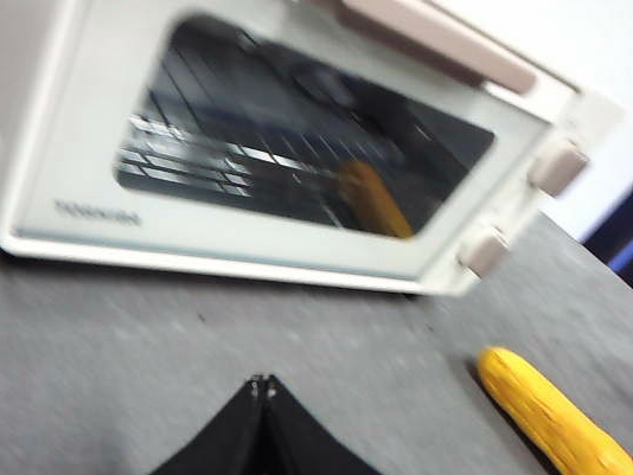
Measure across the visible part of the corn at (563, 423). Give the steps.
True size: about 4.1 cm
Edges: (538, 449), (579, 408)
Size in the image = sqrt((579 - 538)^2 + (449 - 408)^2) = 58 px
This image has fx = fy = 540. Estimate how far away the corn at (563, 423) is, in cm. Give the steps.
Depth = focal length * true size / size in the image = 540 * 4.1 / 58 = 38.2 cm
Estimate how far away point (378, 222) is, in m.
0.343
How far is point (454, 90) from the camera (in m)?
0.279
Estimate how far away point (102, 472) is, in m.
0.216
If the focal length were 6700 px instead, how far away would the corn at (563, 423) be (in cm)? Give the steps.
Depth = focal length * true size / size in the image = 6700 * 4.1 / 58 = 473.6 cm
